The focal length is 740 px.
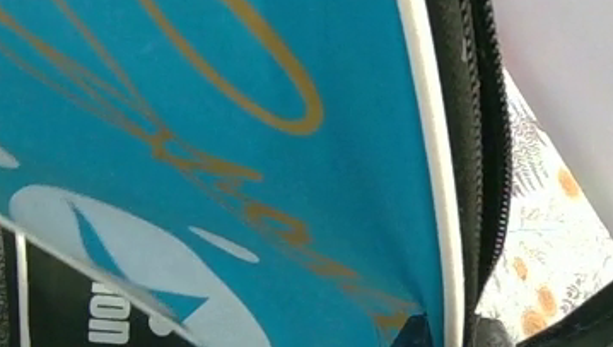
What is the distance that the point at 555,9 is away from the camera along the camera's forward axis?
2.397ft

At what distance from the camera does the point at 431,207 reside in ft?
0.363

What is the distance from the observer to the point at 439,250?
112 millimetres

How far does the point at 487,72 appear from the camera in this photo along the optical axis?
111mm

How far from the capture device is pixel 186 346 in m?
0.329

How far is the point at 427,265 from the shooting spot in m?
0.119

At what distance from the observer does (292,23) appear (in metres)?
0.117
